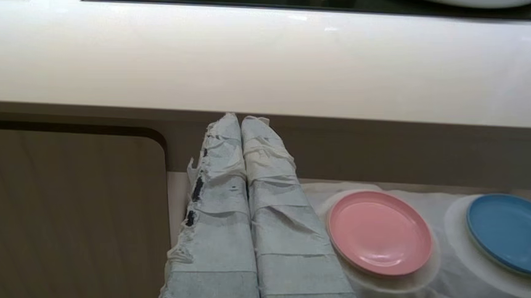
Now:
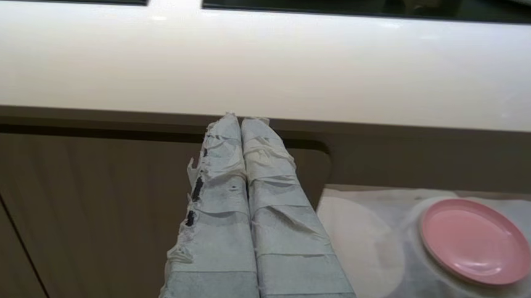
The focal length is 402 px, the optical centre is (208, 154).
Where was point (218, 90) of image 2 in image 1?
[56, 79]
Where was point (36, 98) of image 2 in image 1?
out of view
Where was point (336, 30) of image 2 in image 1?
[207, 21]
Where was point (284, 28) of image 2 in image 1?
[155, 19]
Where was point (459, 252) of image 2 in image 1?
[365, 243]
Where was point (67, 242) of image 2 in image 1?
out of view
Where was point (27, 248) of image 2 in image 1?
out of view
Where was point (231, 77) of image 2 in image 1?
[75, 67]
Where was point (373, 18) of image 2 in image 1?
[251, 10]
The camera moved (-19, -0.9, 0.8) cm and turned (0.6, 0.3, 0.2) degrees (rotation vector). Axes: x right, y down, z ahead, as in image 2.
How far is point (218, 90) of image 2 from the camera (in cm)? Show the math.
Same point in image 1: (56, 79)
Lens distortion: small
Corrected for the turn = (56, 79) rotated by (-0.6, -0.3, -0.2) degrees = (54, 84)
Disparity in x = 54 - 218 = -164 px
Pixels from centre = 54 - 208 = -154 px
Depth = (focal length · move right - pixels from centre · move ahead) / disparity = (402 · (-19) - (-154) · 0.8) / (-164) = (-7638 - (-123.2)) / (-164) = -7514.8 / (-164) = 45.8 cm
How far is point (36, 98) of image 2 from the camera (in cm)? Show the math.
Same point in image 1: out of view, so can't triangulate
Depth by eye ≈ 42.9 cm
